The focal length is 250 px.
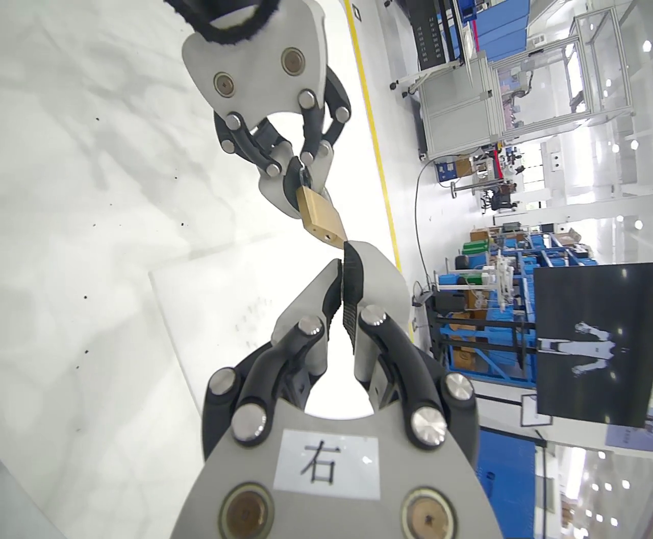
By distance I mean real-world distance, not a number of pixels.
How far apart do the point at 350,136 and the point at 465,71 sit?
311.5 cm

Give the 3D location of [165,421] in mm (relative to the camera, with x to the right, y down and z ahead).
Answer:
(-151, 150, 203)

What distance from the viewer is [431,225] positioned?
3230mm

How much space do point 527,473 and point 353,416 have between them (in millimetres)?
3507

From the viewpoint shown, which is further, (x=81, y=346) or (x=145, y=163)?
(x=145, y=163)

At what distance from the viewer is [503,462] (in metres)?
2.534

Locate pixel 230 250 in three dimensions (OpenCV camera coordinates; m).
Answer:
(-0.110, -0.006, 0.263)

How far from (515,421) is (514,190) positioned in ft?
17.071

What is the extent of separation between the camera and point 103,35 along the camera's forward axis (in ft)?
0.580

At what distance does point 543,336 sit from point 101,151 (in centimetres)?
276.5

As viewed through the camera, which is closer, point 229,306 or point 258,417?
point 258,417

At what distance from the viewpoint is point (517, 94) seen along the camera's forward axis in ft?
8.177

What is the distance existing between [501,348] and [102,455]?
2.834 meters

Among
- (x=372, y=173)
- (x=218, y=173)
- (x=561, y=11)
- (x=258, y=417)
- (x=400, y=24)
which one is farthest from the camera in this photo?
(x=561, y=11)

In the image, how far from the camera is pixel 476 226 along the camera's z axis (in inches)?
242.67

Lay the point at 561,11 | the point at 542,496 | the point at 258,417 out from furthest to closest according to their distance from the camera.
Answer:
the point at 561,11
the point at 542,496
the point at 258,417

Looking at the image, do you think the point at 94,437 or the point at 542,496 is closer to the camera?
the point at 94,437

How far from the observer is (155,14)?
8.19 inches

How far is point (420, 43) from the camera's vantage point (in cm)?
242.6

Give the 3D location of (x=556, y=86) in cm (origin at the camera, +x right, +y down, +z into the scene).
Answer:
(232.5, -175.5, 230.2)

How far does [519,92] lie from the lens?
2476 mm

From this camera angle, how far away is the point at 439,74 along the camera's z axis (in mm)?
2709

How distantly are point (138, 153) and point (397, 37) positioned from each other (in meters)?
3.636
